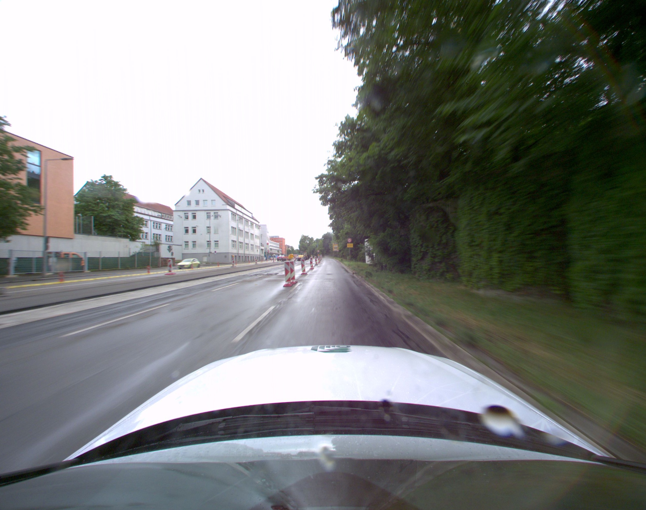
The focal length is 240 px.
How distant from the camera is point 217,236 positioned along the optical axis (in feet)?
209

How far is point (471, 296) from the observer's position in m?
7.59

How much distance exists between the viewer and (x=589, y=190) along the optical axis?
497 centimetres

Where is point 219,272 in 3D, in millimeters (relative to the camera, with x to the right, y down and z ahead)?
(-9548, 1677, 21369)

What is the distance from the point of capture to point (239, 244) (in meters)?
72.6

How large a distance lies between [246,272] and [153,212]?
77.4m

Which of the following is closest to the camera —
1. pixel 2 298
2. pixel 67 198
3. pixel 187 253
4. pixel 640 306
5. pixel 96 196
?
pixel 640 306

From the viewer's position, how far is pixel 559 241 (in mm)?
6542

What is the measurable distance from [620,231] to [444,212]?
742cm

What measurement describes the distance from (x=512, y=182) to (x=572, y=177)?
250 centimetres

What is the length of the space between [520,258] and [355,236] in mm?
41777

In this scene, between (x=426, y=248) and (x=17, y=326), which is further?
(x=426, y=248)

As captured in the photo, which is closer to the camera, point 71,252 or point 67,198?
point 71,252

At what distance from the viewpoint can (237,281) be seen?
47.5 feet

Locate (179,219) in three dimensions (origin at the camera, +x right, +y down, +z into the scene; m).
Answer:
(-38.89, -8.98, 63.54)

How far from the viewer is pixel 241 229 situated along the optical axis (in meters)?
73.7

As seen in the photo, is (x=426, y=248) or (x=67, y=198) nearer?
(x=426, y=248)

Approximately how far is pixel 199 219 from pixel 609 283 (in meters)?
71.4

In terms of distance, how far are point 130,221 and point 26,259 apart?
29539mm

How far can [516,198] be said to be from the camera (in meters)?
7.12

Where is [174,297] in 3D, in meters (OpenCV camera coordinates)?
(-6.01, 1.70, 9.49)

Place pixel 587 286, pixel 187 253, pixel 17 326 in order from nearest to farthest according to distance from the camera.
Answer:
pixel 587 286, pixel 17 326, pixel 187 253

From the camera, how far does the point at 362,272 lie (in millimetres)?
17165
